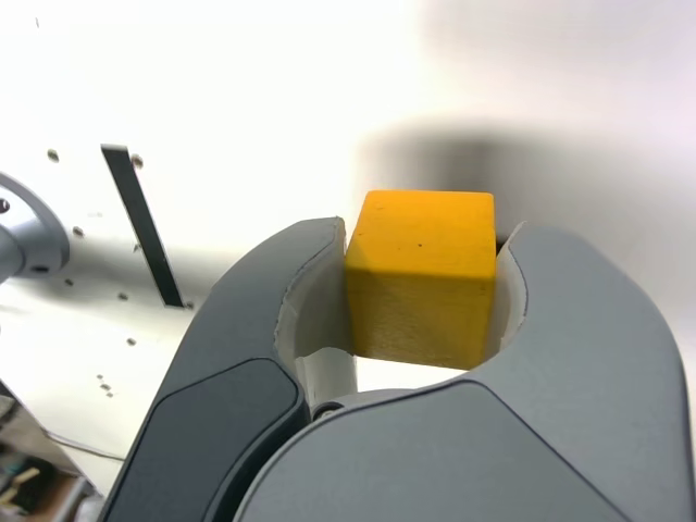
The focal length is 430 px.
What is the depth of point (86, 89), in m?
0.25
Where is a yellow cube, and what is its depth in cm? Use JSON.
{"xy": [421, 249], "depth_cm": 10.9}
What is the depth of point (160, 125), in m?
0.26
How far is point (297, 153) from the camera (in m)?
0.25
